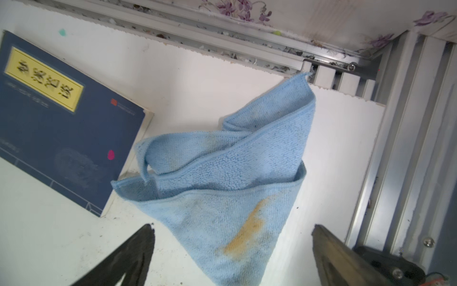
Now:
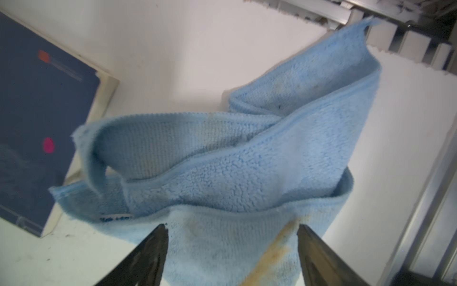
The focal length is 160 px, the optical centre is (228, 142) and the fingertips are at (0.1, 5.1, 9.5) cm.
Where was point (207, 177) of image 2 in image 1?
[208, 170]
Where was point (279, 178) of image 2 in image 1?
[251, 169]
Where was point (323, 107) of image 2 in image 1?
[279, 125]
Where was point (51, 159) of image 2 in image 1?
[112, 163]
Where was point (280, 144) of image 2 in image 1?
[250, 148]
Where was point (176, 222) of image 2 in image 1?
[189, 202]
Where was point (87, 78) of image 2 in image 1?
[137, 113]
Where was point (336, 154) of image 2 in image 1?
[291, 155]
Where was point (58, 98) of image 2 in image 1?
[119, 125]
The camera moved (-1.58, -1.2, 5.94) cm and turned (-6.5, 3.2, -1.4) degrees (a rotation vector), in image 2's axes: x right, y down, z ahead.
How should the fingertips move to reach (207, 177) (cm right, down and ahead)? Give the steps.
In image 1: (208, 170)
Lens distortion: small
With the camera's turn undone = (208, 170) rotated by (6.5, -3.2, 1.4) degrees = (199, 151)
Parallax in y = 151 - 177 = -26 px
Pixels from centre = 151 - 142 = 9 px
Depth = (focal length * move down - pixels from centre * move ahead) / parallax = (160 * (-1.2) - 9 * 5.94) / (-26) = (-192 - 53.46) / (-26) = -245.46 / (-26) = 9.4 cm
Right of the camera = (x - centre x) * depth / focal length = (207 - 228) * 9.4 / 160 = -1.2 cm
Down from the camera = (y - centre y) * depth / focal length = (177 - 142) * 9.4 / 160 = 2.1 cm
Offset = (right, down, depth) - fingertips = (-1.2, 2.1, 9.4) - (0.1, 5.1, 9.5) = (-1.3, -3.0, -0.1) cm
If I closed now, would that point be between the fingertips? no
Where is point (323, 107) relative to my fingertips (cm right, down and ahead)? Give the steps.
In image 1: (279, 125)
Lens distortion: small
With the camera's turn undone = (279, 125) rotated by (6.5, -3.2, 1.4) degrees = (271, 108)
Parallax in x = 271 - 323 = -52 px
Pixels from centre = 271 - 228 = 43 px
Depth = (focal length * move right - pixels from centre * move ahead) / parallax = (160 * (-1.58) - 43 * 5.94) / (-52) = (-252.8 - 255.42) / (-52) = -508.22 / (-52) = 9.8 cm
Right of the camera = (x - centre x) * depth / focal length = (323 - 228) * 9.8 / 160 = 5.8 cm
Down from the camera = (y - centre y) * depth / focal length = (107 - 142) * 9.8 / 160 = -2.1 cm
Offset = (right, down, depth) - fingertips = (5.8, -2.1, 9.8) - (0.1, 5.1, 9.5) = (5.7, -7.2, 0.3) cm
If I closed now, would that point be between the fingertips? no
